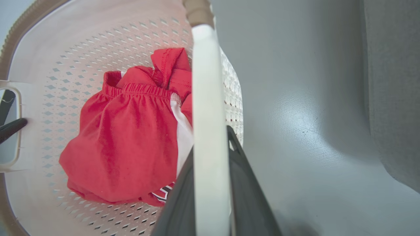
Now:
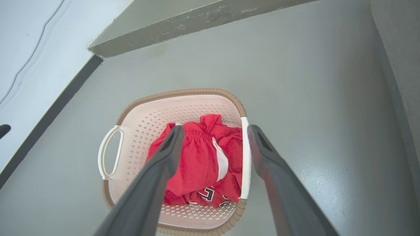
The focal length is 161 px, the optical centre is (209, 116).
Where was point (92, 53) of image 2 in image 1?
out of view
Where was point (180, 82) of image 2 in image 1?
out of view
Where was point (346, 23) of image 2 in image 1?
out of view
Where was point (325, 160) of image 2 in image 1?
[308, 51]
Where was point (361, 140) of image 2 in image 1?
[341, 31]
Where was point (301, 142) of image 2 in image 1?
[289, 38]
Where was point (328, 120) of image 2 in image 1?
[316, 15]
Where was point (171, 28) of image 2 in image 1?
out of view
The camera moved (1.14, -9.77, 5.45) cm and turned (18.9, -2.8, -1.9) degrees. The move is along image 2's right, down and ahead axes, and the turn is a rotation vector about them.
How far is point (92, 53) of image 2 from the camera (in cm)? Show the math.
In image 1: out of view, so can't triangulate
Depth ~ 70.4 cm
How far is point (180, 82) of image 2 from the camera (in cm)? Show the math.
In image 1: out of view, so can't triangulate
Depth ~ 50.6 cm
